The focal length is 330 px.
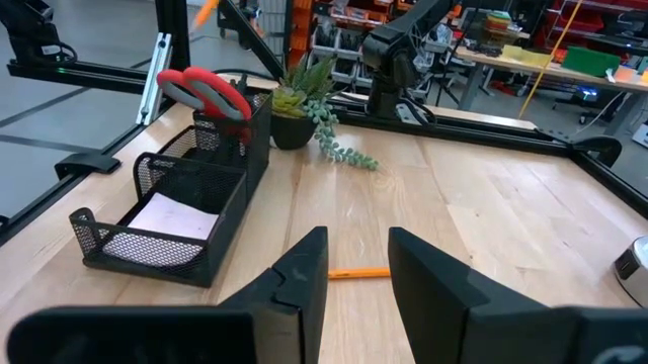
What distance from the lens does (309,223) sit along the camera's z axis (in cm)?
34.6

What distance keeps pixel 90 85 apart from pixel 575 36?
468.3 cm

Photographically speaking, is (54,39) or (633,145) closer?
(54,39)

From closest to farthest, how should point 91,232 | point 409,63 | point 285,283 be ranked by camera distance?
point 285,283 < point 91,232 < point 409,63

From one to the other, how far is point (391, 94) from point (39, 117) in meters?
2.466

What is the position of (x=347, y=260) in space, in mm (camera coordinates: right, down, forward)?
(21, 73, 311)

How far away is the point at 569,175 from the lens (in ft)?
1.777

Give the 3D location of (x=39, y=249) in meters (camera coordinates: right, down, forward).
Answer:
(-0.237, 0.054, 0.268)

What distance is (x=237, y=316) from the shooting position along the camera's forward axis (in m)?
0.035

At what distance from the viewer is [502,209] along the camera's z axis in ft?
1.388

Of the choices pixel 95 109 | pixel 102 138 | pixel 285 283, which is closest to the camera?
pixel 285 283

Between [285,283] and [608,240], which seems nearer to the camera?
[285,283]

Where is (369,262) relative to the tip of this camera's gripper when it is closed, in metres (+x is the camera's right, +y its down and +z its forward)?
(0.031, 0.057, 0.203)

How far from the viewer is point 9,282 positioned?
0.791 feet

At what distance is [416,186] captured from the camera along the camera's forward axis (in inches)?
17.34

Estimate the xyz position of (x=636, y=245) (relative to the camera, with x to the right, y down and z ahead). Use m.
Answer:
(0.328, 0.065, 0.341)

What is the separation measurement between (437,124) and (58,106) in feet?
8.716

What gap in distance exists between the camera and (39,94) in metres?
2.297

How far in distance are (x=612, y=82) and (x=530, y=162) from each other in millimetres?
2021

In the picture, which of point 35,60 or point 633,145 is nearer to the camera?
point 35,60

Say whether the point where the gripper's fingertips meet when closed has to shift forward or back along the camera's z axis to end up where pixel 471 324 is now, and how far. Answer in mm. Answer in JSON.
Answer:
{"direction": "back", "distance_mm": 55}

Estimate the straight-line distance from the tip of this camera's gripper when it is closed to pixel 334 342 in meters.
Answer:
0.163

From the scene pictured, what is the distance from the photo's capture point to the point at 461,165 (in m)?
0.513

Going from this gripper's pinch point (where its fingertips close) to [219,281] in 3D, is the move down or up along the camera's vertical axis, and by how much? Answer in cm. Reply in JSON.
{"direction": "down", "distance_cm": 6.2}

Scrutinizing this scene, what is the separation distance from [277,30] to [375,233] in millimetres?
2474

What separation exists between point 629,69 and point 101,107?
11.577 ft

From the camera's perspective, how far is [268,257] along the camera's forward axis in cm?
29.9
